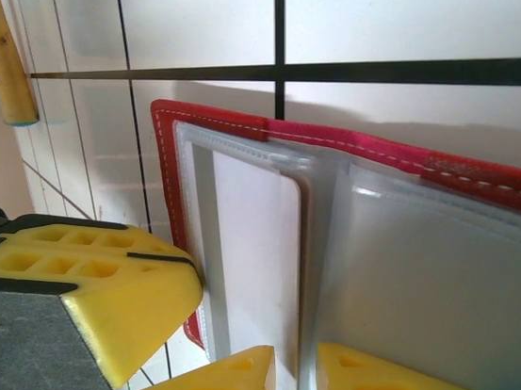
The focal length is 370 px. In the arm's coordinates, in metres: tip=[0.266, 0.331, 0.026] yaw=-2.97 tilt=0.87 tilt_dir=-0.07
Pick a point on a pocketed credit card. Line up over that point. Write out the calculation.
Pocketed credit card: at (254, 269)
Where the gripper would land: (296, 363)
Offset right in the image ~ -0.017 m
Offset up in the image ~ 0.020 m
Image right, in the arm's axes = (cos(yaw), sin(yaw)) = (cos(-2.97), sin(-2.97)) = (-0.985, -0.171)
Image up, in the arm's axes = (-sin(yaw), cos(yaw)) = (0.171, -0.985)
Move = offset right * image right + offset up * image up = -0.017 * (-0.985, -0.171) + 0.020 * (0.171, -0.985) = (0.020, -0.017) m
New position = tip + move = (0.266, 0.331) + (0.020, -0.017) = (0.286, 0.314) m
Length of the move = sqrt(0.020**2 + (-0.017)**2) = 0.026 m
Lined up to begin with (within 0.02 m)? 0.026 >= 0.02, so no
